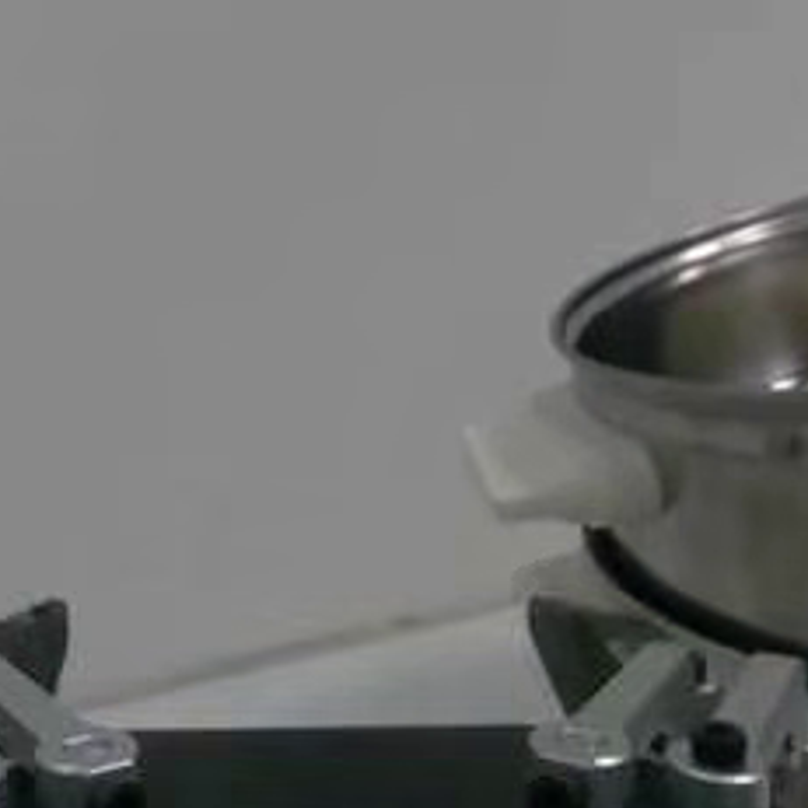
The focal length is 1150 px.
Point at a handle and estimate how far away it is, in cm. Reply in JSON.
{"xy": [561, 470], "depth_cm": 32.7}
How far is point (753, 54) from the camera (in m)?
0.624
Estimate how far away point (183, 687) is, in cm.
69.3
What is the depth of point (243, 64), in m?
0.631
